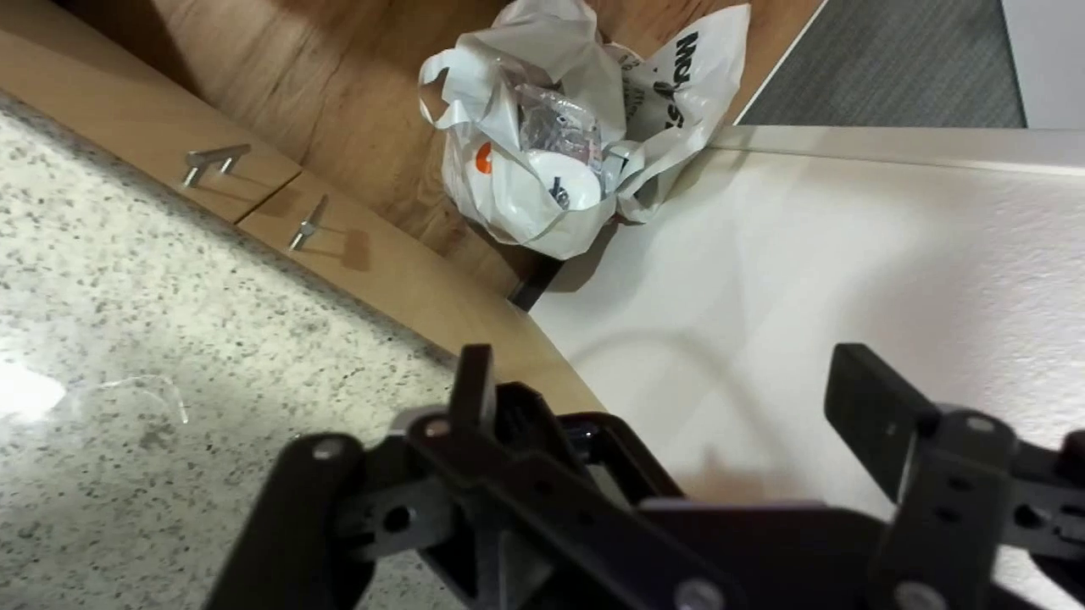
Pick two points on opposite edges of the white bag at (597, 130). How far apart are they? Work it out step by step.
Physical size ~ 36.0 cm
Opposite edges: (435, 126), (711, 133)
Size in pixels = sqrt((711 - 435)**2 + (133 - 126)**2) = 276 px
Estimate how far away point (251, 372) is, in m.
0.344
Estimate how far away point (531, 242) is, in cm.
83.8
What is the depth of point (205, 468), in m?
0.351
